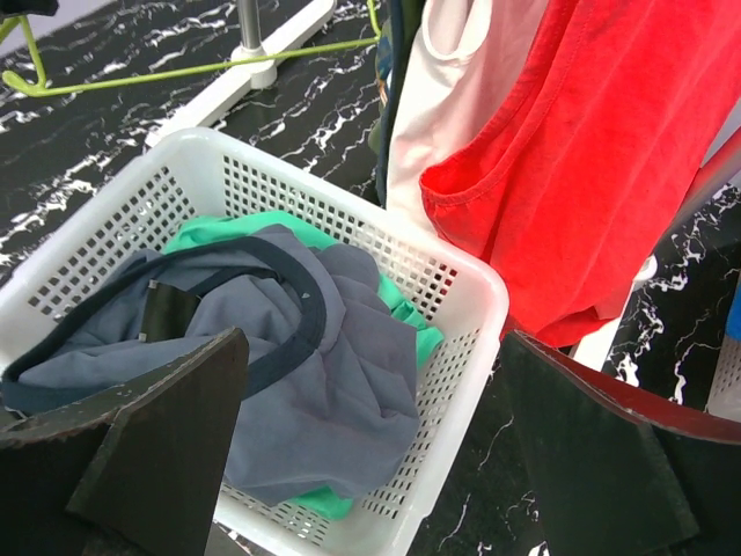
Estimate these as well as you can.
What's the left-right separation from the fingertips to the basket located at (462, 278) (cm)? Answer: Around 7.9 centimetres to the right.
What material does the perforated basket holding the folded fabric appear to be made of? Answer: The basket appears to be made of plastic.
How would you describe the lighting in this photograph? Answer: Bright and fairly even
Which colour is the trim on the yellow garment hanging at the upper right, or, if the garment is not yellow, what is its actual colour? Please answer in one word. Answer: Red
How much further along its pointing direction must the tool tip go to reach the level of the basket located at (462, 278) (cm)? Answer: Something like 17.7 centimetres.
